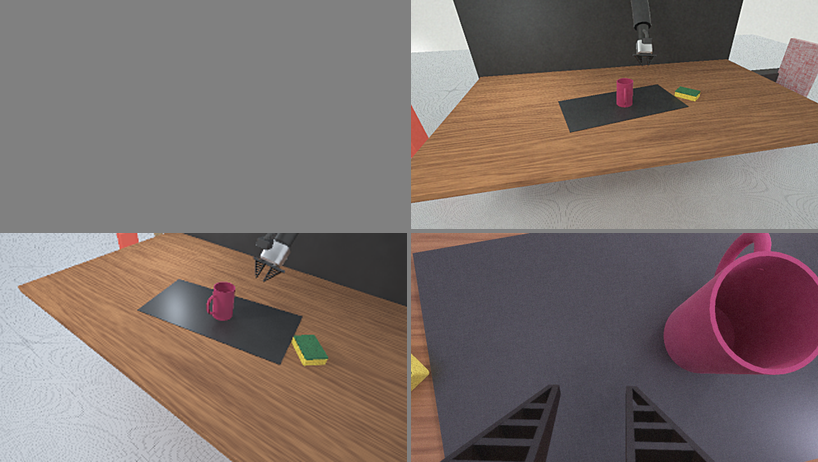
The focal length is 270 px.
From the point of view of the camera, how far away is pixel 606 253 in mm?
264

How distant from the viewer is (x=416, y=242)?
257 millimetres

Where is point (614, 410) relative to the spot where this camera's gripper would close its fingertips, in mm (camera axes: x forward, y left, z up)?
(155, -8, -44)

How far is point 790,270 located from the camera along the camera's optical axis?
6.38 inches

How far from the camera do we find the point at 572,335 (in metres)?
0.254

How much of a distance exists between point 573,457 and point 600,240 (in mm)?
210

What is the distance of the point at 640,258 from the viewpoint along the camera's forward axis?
0.265 m

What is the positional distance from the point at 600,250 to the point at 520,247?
7.9 cm

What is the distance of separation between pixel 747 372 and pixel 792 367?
0.076 ft

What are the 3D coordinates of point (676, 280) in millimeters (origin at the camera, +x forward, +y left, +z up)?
(265, -62, 66)

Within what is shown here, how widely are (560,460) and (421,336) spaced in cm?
17.4

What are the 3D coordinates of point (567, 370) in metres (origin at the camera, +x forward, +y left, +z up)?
(0.251, 0.045, -0.022)

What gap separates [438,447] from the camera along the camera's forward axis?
0.242m

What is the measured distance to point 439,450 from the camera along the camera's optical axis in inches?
9.50

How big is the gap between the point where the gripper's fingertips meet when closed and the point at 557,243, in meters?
0.210

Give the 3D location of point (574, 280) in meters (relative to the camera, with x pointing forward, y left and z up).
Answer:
(0.259, 0.039, 0.065)

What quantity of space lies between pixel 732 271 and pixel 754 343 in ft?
0.255

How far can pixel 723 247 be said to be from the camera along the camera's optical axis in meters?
0.271

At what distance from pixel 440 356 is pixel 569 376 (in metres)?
0.120

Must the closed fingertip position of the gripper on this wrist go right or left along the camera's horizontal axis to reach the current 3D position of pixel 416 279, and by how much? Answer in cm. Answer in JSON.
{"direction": "left", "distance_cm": 18.2}

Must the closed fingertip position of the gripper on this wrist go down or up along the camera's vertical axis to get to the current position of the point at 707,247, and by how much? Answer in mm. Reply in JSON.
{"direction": "up", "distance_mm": 117}

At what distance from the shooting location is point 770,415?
0.258 metres
